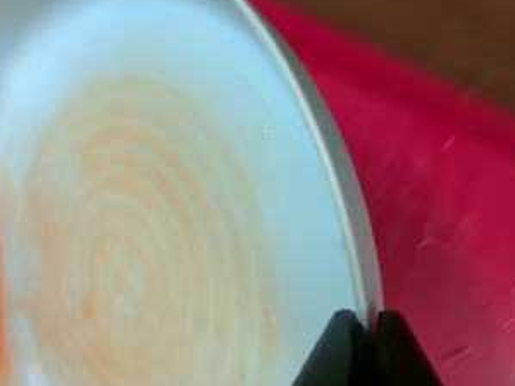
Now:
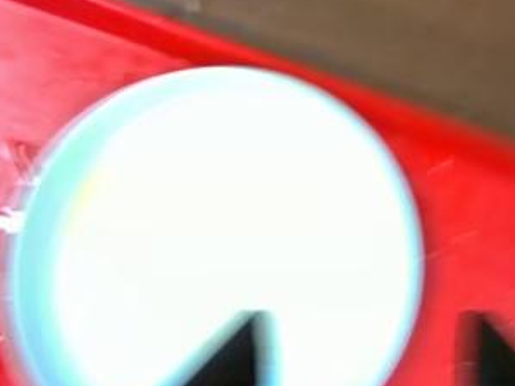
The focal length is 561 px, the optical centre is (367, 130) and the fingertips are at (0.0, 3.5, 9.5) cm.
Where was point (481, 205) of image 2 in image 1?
[489, 191]
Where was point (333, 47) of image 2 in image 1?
out of view
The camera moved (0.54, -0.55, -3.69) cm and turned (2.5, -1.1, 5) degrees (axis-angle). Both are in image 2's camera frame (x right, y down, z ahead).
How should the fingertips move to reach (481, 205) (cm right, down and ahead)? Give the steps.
Match in image 1: (489, 191)
Lens distortion: small
Corrected for the turn = (489, 191) rotated by (-2.5, 1.1, -5) degrees = (507, 205)
Disparity in x = 507 − 481 = 26 px
Pixels from centre = 507 − 367 = 140 px
Depth = (focal length × move right − pixels from centre × move ahead) / disparity = (561 × 0.54 − 140 × (-3.69)) / 26 = (302.94 − (-516.6)) / 26 = 819.54 / 26 = 31.5 cm
Right of the camera = (x − centre x) × depth / focal length = (481 − 367) × 31.5 / 561 = 6.4 cm
Down from the camera = (y − centre y) × depth / focal length = (205 − 130) × 31.5 / 561 = 4.2 cm
Offset = (right, down, depth) − fingertips = (6.4, 4.2, 31.5) − (0.0, 3.5, 9.5) = (6.4, 0.7, 22.0) cm
Is that point where the fingertips would close? no
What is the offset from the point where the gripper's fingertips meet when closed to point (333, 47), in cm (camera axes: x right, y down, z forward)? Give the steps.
Match in image 1: out of view, so can't triangulate
Depth by eye ≈ 31.5 cm
Right of the camera = (x − centre x) × depth / focal length = (333 − 367) × 31.5 / 561 = -1.9 cm
Down from the camera = (y − centre y) × depth / focal length = (47 − 130) × 31.5 / 561 = -4.7 cm
Offset = (right, down, depth) − fingertips = (-1.9, -4.7, 31.5) − (0.0, 3.5, 9.5) = (-1.9, -8.2, 22.0) cm
Is that point where the fingertips would close? no
